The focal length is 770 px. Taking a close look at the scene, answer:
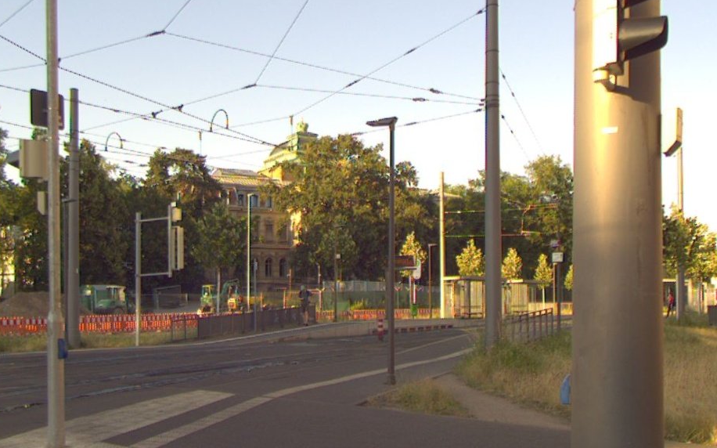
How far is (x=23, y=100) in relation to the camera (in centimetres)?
733

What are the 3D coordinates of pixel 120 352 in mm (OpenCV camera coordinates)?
(-6171, 3190, 19282)

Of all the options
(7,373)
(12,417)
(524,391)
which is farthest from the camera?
(7,373)

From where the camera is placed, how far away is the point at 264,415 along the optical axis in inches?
352

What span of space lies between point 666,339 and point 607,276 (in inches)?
845

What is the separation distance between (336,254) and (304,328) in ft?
36.1

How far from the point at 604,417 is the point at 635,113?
1594 mm

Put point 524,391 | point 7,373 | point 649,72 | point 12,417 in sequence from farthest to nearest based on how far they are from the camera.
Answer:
point 7,373 → point 524,391 → point 12,417 → point 649,72

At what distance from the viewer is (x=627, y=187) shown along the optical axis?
441 cm

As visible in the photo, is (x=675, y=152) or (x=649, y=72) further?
(x=675, y=152)

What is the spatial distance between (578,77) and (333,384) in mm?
8414

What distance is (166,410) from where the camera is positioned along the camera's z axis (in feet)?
29.7

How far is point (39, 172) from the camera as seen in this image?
289 inches

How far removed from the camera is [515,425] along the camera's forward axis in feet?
29.0

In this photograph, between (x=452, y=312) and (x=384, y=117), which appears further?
(x=452, y=312)

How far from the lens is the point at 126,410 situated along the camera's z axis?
898cm

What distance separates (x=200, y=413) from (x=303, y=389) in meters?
2.83

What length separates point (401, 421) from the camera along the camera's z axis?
8.68 metres

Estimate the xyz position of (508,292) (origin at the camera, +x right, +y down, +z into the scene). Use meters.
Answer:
(11.71, 5.34, 62.96)

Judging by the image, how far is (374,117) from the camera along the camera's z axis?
1447cm

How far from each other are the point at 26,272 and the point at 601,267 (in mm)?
76064

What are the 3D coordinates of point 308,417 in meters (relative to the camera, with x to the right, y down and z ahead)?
(-0.60, 2.18, 8.92)

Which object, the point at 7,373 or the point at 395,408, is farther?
the point at 7,373
